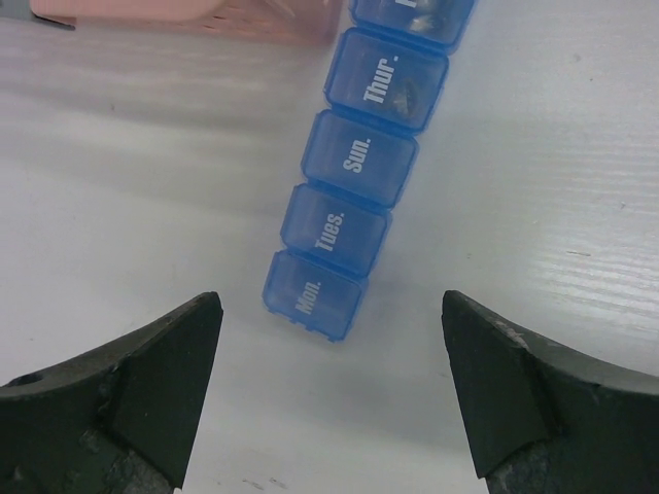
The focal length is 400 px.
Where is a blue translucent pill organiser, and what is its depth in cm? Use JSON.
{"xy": [389, 66], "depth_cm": 13.2}
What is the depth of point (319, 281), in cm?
15.5
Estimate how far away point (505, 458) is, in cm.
9.4
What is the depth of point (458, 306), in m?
0.127
